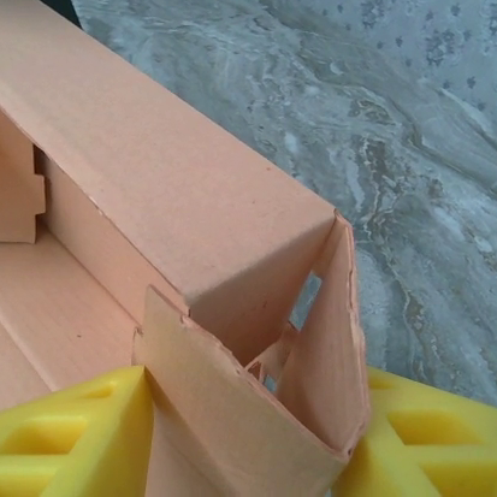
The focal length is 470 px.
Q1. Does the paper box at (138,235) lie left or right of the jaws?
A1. left

